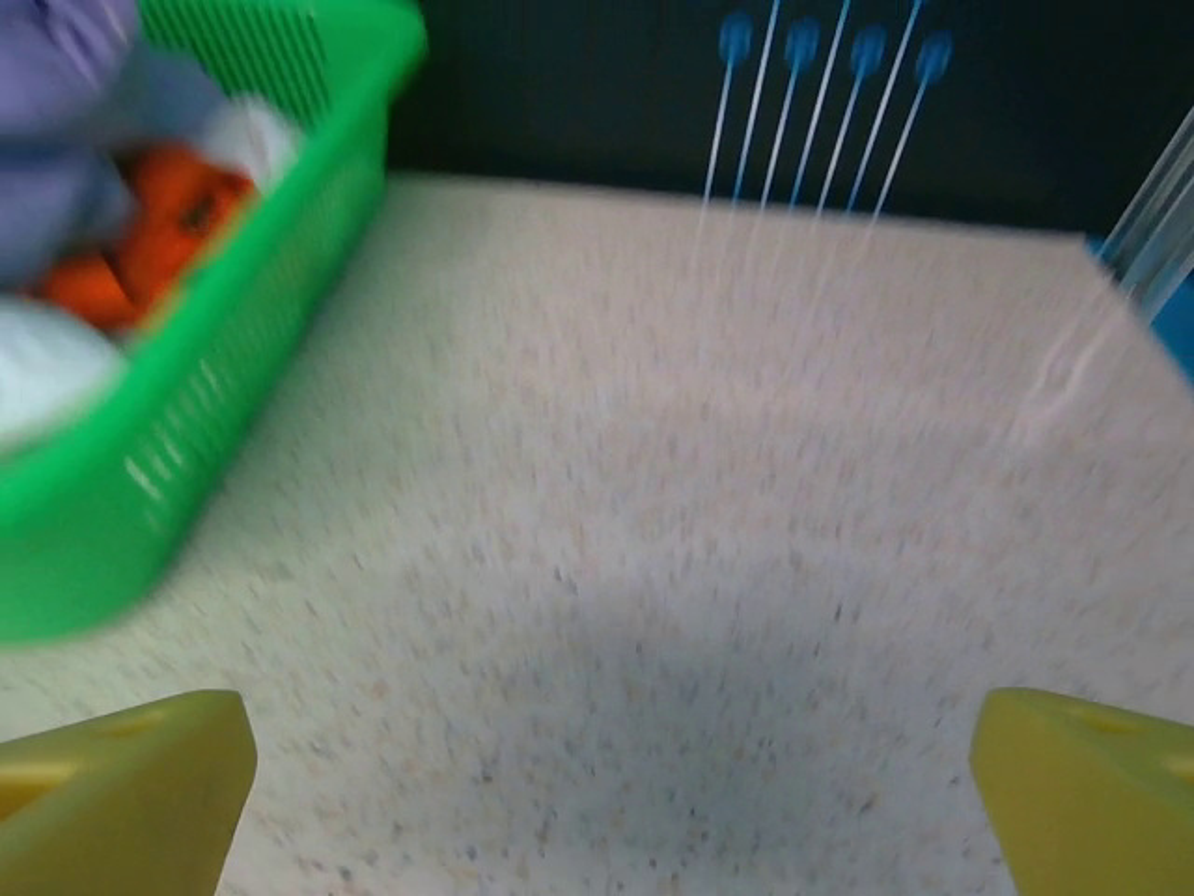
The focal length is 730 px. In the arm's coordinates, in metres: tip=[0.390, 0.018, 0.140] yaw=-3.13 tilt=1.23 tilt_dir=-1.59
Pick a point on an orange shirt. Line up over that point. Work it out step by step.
Orange shirt: at (152, 213)
Where the gripper would land: below the image
Error right in the image ≈ -0.172 m
Error up in the image ≈ 0.225 m
Image right, in the arm's axes = (cos(yaw), sin(yaw)) = (cos(-3.13), sin(-3.13)) = (-1.000, -0.012)
Image up, in the arm's axes = (-sin(yaw), cos(yaw)) = (0.012, -1.000)
Move = error right × image right + error up × image up = -0.172 × (-1.000, -0.012) + 0.225 × (0.012, -1.000) = (0.175, -0.223) m
Goal = tip + move = (0.390, 0.018) + (0.175, -0.223) = (0.565, -0.205) m
Distance to move = √(0.175² + (-0.223)²) = 0.283 m
Lined up already (within 0.02 m)? 0.283 ≥ 0.02, so no
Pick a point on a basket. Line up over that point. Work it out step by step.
Basket: at (170, 469)
Where the gripper would land: below the image
Error right in the image ≈ -0.130 m
Error up in the image ≈ 0.116 m
Image right, in the arm's axes = (cos(yaw), sin(yaw)) = (cos(-3.13), sin(-3.13)) = (-1.000, -0.012)
Image up, in the arm's axes = (-sin(yaw), cos(yaw)) = (0.012, -1.000)
Move = error right × image right + error up × image up = -0.130 × (-1.000, -0.012) + 0.116 × (0.012, -1.000) = (0.131, -0.114) m
Goal = tip + move = (0.390, 0.018) + (0.131, -0.114) = (0.521, -0.096) m
Distance to move = √(0.131² + (-0.114)²) = 0.174 m
Lined up already (within 0.02 m)? 0.174 ≥ 0.02, so no
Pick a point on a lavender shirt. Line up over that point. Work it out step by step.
Lavender shirt: at (75, 103)
Where the gripper would land: below the image
Error right in the image ≈ -0.178 m
Error up in the image ≈ 0.217 m
Image right, in the arm's axes = (cos(yaw), sin(yaw)) = (cos(-3.13), sin(-3.13)) = (-1.000, -0.012)
Image up, in the arm's axes = (-sin(yaw), cos(yaw)) = (0.012, -1.000)
Move = error right × image right + error up × image up = -0.178 × (-1.000, -0.012) + 0.217 × (0.012, -1.000) = (0.181, -0.215) m
Goal = tip + move = (0.390, 0.018) + (0.181, -0.215) = (0.571, -0.197) m
Distance to move = √(0.181² + (-0.215)²) = 0.281 m
Lined up already (within 0.02 m)? 0.281 ≥ 0.02, so no
